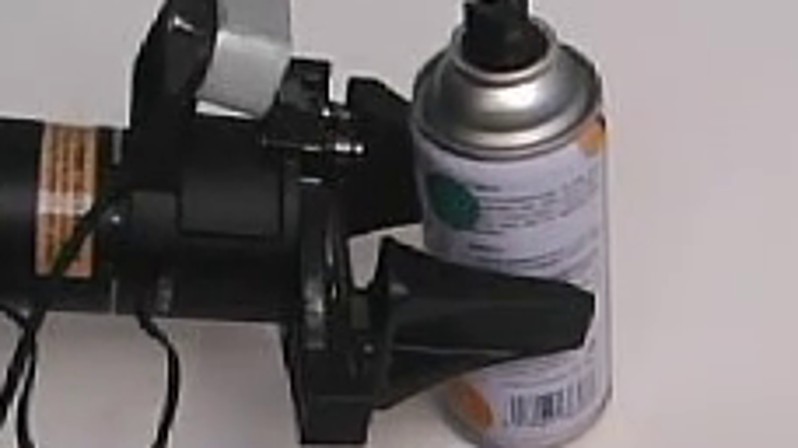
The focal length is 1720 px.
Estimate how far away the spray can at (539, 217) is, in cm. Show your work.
True size ≈ 5.4 cm
Edge pixels: (424, 222), (606, 215)
Apparent size = √((606 - 424)² + (222 - 215)²) = 182 px
Depth = focal length · true size / apparent size = 1720 · 5.4 / 182 = 51.0 cm
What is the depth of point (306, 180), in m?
0.50
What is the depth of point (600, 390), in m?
0.58
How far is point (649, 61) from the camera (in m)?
0.70
